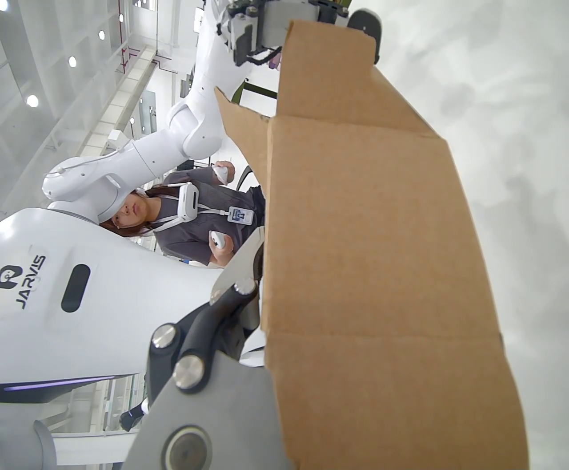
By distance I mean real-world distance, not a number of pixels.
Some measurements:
<question>How long would a straight line from point (310, 253) to point (122, 31) be? Use a full sentence.</question>
<answer>Point (310, 253) and point (122, 31) are 8253 millimeters apart.</answer>
<question>How long would a straight line from point (167, 233) to point (345, 114) be? Use a full sentence.</question>
<answer>Point (167, 233) and point (345, 114) are 972 millimeters apart.</answer>
<question>How long would a straight line from point (98, 252) to point (116, 398) be? Use a full sentence.</question>
<answer>Point (98, 252) and point (116, 398) are 5806 millimeters apart.</answer>
